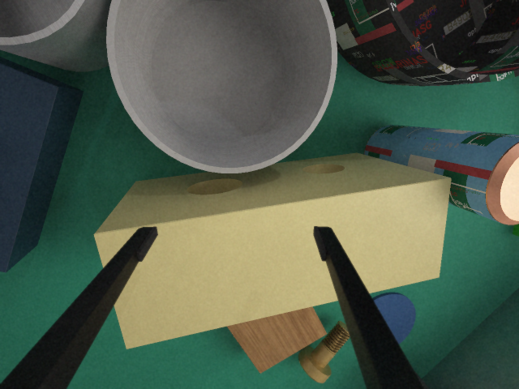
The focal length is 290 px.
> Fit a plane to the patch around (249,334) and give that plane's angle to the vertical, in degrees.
90
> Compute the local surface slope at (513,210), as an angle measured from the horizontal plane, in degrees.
0
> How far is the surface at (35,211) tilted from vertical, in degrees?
0
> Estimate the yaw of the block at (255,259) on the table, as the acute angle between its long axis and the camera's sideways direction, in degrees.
5
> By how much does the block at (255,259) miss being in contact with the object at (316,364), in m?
0.11
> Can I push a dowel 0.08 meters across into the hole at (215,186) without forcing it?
no
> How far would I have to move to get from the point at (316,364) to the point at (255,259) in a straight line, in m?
0.22
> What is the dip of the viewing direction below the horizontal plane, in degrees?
69
